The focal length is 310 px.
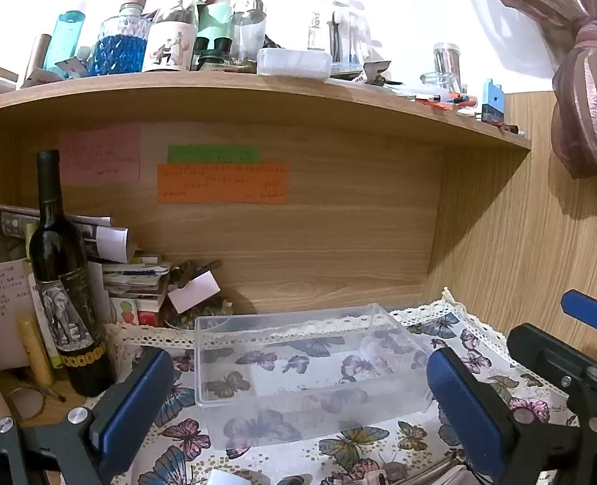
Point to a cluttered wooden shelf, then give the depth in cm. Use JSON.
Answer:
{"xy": [250, 96], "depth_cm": 26.8}

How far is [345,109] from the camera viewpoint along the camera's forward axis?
0.307 m

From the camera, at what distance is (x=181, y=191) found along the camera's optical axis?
17.43 inches

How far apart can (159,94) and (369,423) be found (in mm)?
400

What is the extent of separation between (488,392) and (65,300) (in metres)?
0.352

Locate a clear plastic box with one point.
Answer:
(305, 365)

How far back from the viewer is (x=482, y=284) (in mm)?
461

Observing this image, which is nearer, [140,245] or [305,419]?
[305,419]

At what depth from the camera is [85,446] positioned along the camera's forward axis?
0.048 meters

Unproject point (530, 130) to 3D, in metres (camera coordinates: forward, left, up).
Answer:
(0.345, -0.352, 0.179)

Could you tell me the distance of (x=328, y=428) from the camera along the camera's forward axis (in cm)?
26.9

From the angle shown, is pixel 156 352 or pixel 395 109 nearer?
pixel 156 352

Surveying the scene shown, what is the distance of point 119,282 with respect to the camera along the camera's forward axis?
0.329 metres

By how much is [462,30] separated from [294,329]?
0.686 m

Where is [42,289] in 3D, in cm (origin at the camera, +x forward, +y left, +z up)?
(23.6, 27.0, -4.3)

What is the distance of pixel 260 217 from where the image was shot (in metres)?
0.491

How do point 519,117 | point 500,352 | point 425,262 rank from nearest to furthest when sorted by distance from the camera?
point 519,117, point 500,352, point 425,262

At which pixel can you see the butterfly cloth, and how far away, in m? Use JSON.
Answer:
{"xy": [182, 478], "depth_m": 0.198}

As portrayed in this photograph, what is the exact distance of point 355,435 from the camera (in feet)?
0.892

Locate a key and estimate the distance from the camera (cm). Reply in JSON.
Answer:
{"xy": [370, 481], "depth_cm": 21.2}

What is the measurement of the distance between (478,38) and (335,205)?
48.0 centimetres

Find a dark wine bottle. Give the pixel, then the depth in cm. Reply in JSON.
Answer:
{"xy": [62, 290], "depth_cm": 24.6}
